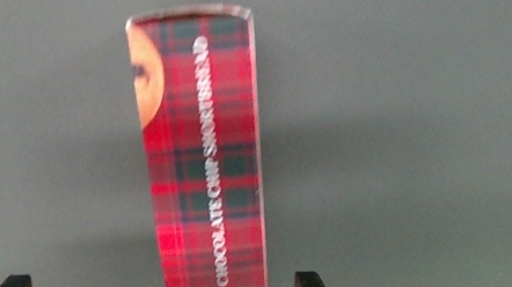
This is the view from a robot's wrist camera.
<question>to reach the box at (200,193) do the jaws go right?</question>
<answer>yes</answer>
<question>Would the hand remain short of the box at (200,193) following a 3 centimeters forward move along its axis?</question>
<answer>no</answer>
<question>tell me up or down in the wrist image to point at the box at (200,193)</question>
<answer>up</answer>
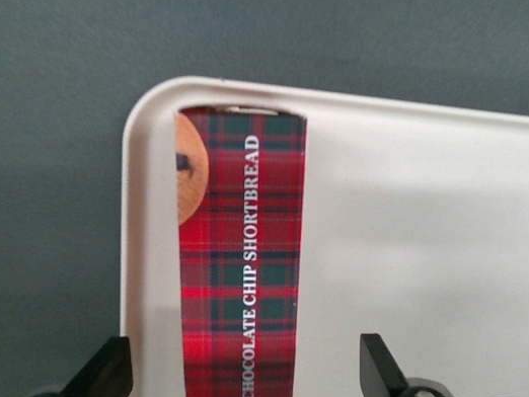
<question>to reach the tray at (451,266) do the jaws go right?</question>
<answer>yes</answer>
<question>Would the hand remain short of the tray at (451,266) following a 8.4 centimeters forward move along its axis?</question>
<answer>no</answer>
<question>tell me up or down in the wrist image to point at the tray at (451,266)</question>
<answer>up</answer>
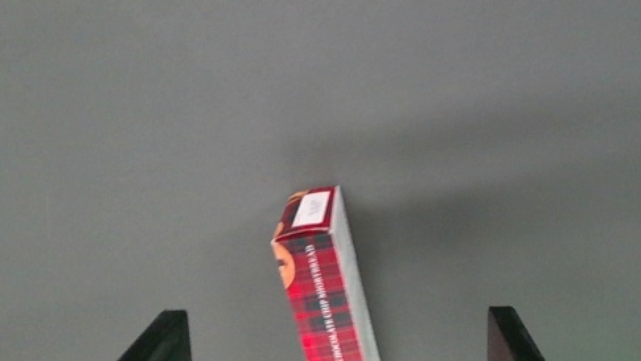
<question>to reach the red cookie box at (328,324) do the jaws go right?</question>
<answer>no</answer>
<question>Would the hand remain short of the red cookie box at (328,324) following a 13 centimeters forward move along its axis?</question>
<answer>yes</answer>
<question>tell me up or down in the wrist image to point at the red cookie box at (328,324)</question>
<answer>down</answer>
